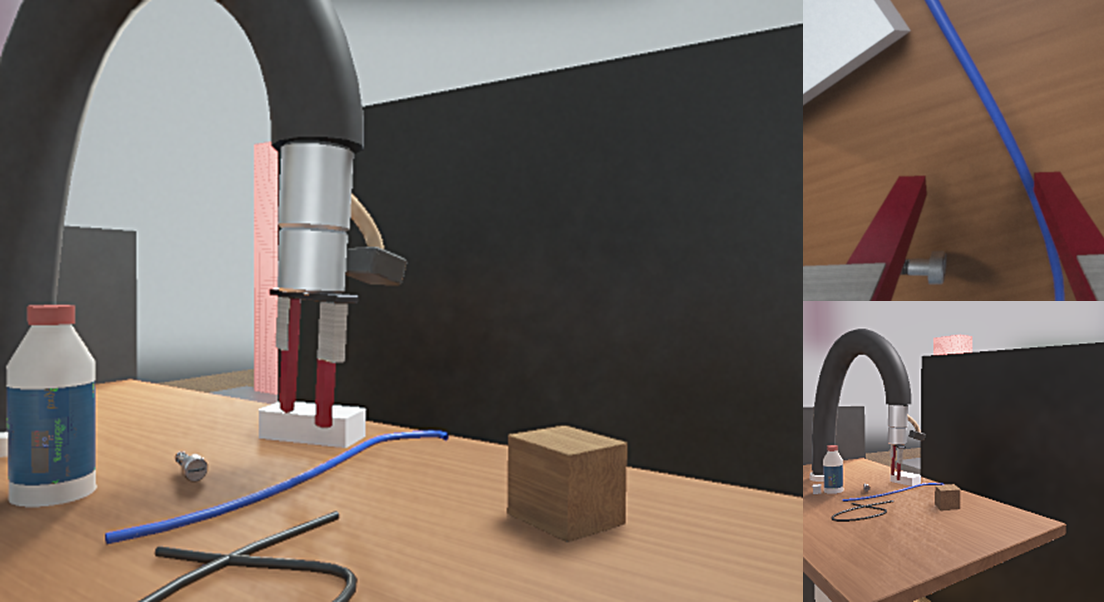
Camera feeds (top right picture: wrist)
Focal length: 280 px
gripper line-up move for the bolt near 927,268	left: 0.03 metres and down: 0.08 metres
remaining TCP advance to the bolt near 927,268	0.03 metres
